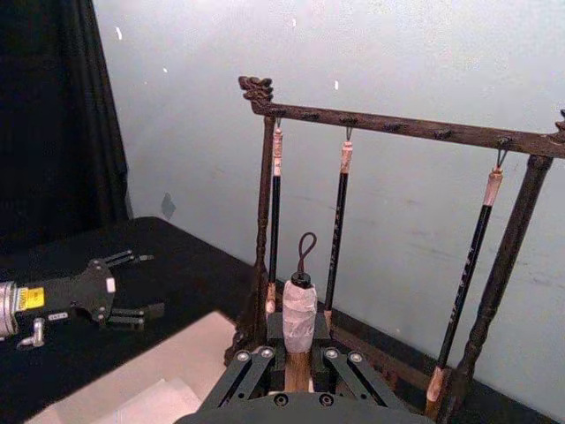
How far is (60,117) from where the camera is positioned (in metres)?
0.858

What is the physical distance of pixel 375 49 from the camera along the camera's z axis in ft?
1.440

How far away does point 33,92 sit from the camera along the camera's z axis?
80.3cm

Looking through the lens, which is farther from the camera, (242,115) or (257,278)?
(242,115)

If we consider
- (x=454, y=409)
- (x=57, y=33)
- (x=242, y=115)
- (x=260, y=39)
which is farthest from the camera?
(x=57, y=33)

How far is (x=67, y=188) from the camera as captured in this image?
906 mm

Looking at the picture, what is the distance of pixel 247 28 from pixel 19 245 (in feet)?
2.489

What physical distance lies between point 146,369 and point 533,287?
493mm

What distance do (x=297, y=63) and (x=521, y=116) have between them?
0.991 feet

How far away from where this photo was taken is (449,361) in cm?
49.0

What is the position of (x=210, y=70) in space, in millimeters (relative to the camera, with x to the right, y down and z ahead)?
(-131, -266, 647)

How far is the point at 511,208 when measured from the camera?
38.9 centimetres

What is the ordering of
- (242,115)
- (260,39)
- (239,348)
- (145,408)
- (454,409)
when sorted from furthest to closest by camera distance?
(242,115) > (260,39) > (239,348) > (145,408) > (454,409)

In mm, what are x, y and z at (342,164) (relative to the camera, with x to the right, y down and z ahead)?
(57, -44, 319)

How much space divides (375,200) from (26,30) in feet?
2.787

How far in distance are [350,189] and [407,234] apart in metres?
0.104

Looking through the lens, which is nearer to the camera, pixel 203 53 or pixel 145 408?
pixel 145 408

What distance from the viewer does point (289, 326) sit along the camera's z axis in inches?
5.44

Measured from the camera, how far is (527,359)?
1.385ft

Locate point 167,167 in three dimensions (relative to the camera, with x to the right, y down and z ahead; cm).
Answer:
(-27.5, -10.9, 84.3)

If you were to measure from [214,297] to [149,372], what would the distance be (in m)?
0.182

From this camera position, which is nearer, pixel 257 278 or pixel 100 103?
pixel 257 278

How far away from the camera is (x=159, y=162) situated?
0.863 m
